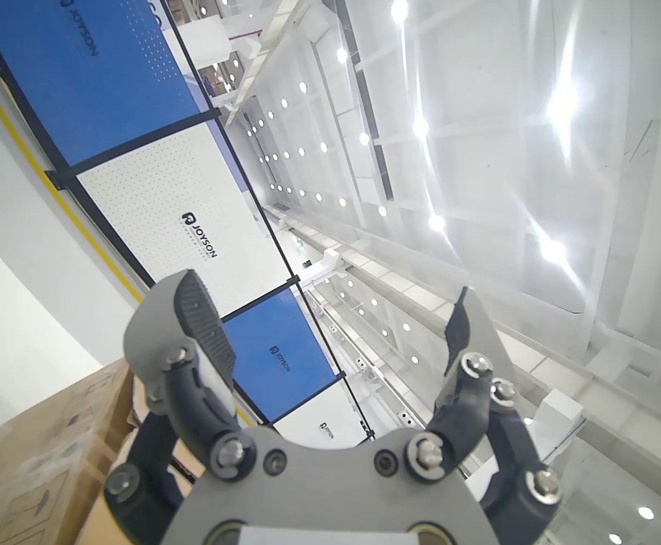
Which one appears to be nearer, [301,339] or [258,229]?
[258,229]

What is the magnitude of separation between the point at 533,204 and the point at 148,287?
23.122 feet

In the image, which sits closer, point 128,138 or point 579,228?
point 128,138

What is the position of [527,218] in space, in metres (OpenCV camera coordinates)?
(4.458, -1.217, 5.846)

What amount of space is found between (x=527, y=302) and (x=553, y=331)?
928mm

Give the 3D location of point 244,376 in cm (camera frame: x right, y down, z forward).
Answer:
(-87.8, 106.5, 266.2)

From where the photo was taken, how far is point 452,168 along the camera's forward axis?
6811mm

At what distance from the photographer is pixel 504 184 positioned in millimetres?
5909

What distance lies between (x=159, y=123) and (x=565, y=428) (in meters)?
8.618

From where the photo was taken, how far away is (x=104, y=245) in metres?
1.819

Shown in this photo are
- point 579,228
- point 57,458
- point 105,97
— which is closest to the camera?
point 57,458

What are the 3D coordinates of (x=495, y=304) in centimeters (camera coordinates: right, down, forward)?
(475.6, 92.9, 750.2)

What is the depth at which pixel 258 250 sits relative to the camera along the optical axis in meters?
2.300

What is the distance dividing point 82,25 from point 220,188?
3.933ft

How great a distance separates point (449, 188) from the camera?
7.150 metres

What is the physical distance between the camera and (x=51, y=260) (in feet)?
4.163

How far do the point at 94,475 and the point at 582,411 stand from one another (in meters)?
8.331

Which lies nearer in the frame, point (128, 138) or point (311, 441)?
point (128, 138)

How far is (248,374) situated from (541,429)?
7.243 meters

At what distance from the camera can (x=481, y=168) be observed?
20.313ft

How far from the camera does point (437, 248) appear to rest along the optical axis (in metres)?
8.591

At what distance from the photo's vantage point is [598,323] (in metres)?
5.424

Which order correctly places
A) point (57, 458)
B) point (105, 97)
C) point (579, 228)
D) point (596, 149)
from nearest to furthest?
point (57, 458), point (105, 97), point (596, 149), point (579, 228)
